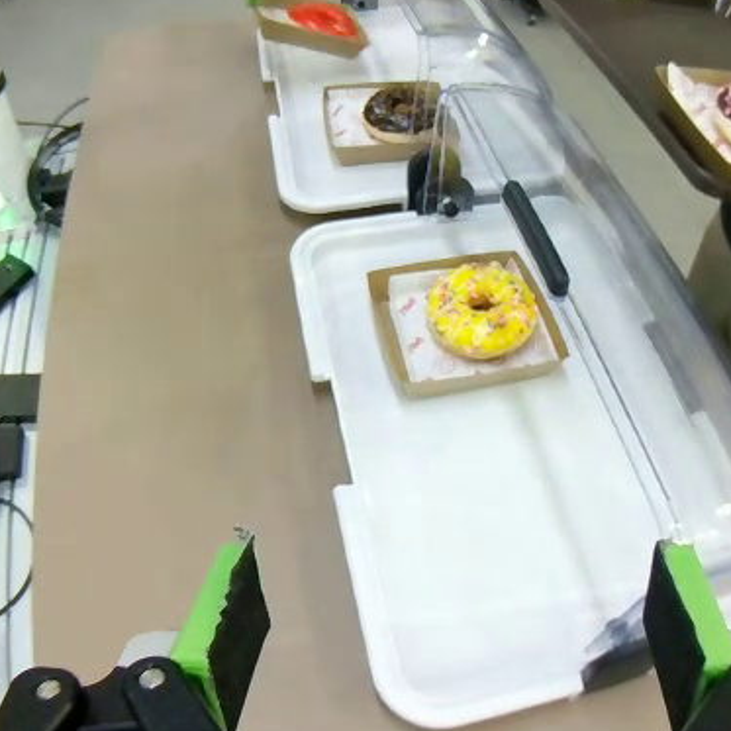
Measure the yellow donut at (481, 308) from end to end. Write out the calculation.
True size: about 9.3 cm
Edge pixels: (428, 311), (537, 311)
Size in the image = 537 - 428 = 109 px
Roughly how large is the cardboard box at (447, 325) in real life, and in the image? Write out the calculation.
True size: about 14.6 cm
Edge pixels: (381, 338), (548, 307)
Size in the image = sqrt((548 - 381)^2 + (338 - 307)^2) = 170 px
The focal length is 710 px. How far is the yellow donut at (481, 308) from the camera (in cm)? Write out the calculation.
Depth = focal length * true size / size in the image = 710 * 9.3 / 109 = 60.6 cm
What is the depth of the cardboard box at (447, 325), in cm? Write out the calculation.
Depth = focal length * true size / size in the image = 710 * 14.6 / 170 = 61.0 cm
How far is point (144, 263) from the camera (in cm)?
66.6
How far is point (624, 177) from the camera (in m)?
2.199
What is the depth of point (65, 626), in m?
0.447
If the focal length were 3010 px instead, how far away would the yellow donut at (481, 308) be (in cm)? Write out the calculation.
Depth = focal length * true size / size in the image = 3010 * 9.3 / 109 = 256.8 cm
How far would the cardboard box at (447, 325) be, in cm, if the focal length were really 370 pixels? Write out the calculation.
Depth = focal length * true size / size in the image = 370 * 14.6 / 170 = 31.8 cm
